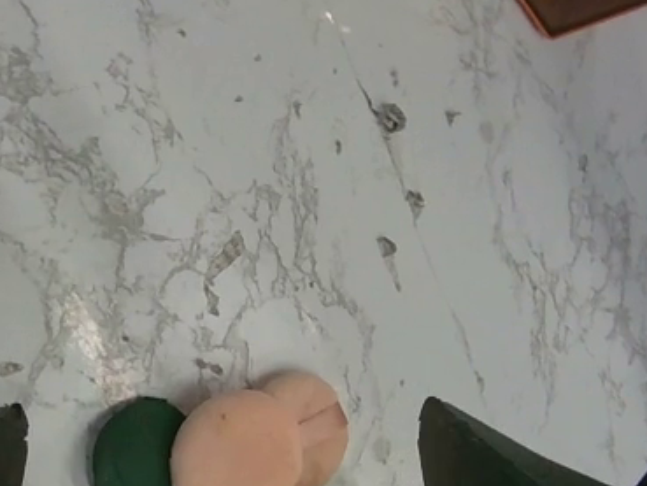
Which of the image's two halves, right or left, should you print if you want the green disc out of the print?

right

If the image is cropped to the columns between its left edge and the green disc's center, is the peach discs's center inside the crop?

no

